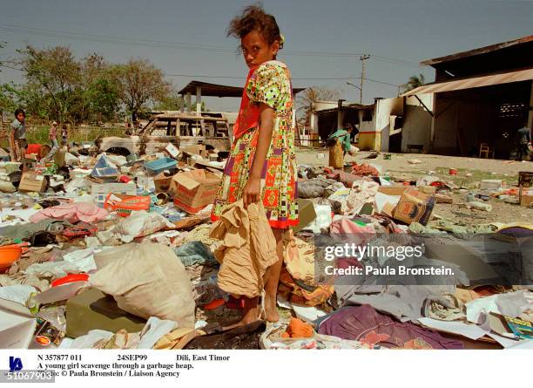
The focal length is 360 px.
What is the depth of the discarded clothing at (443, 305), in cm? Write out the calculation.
Opposite edges: (422, 307), (465, 307)
Physical span ≈ 23.7 cm
Span in pixels = 465 - 422 = 43 px
Distance from the camera = focal length * physical span / span in pixels = 360 * 23.7 / 43 = 198.4 cm
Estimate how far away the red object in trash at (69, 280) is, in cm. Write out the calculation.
Opposite edges: (52, 282), (89, 275)
Physical span ≈ 24.2 cm
Span in pixels = sqrt((89 - 52)^2 + (282 - 275)^2) = 38 px
Distance from the camera = focal length * physical span / span in pixels = 360 * 24.2 / 38 = 229.3 cm
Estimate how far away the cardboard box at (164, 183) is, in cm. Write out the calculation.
Opposite edges: (163, 172), (162, 192)
Physical span ≈ 29.3 cm
Span in pixels = sqrt((163 - 162)^2 + (192 - 172)^2) = 20 px
Distance from the camera = focal length * physical span / span in pixels = 360 * 29.3 / 20 = 527.4 cm
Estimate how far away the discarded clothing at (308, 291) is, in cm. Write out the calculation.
Opposite edges: (280, 276), (331, 297)
Physical span ≈ 33.2 cm
Span in pixels = sqrt((331 - 280)^2 + (297 - 276)^2) = 55 px
Distance from the camera = focal length * physical span / span in pixels = 360 * 33.2 / 55 = 217.3 cm
